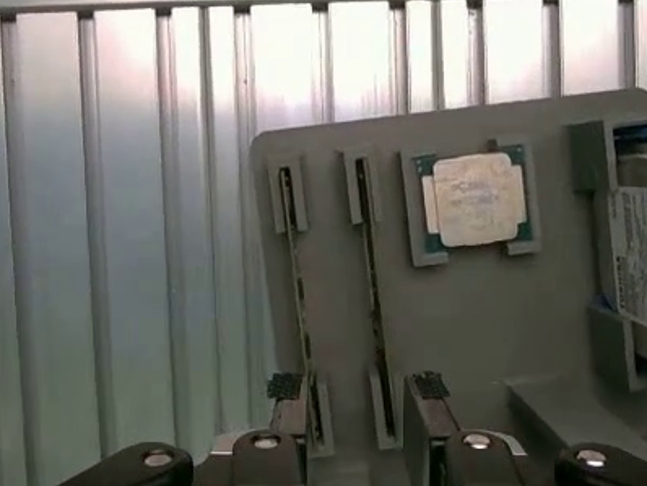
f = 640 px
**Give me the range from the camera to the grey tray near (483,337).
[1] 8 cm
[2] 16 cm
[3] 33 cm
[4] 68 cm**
[3]

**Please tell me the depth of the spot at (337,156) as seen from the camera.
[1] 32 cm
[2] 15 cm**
[1]

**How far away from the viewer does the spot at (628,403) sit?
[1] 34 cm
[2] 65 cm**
[1]

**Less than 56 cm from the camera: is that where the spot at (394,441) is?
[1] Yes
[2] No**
[1]

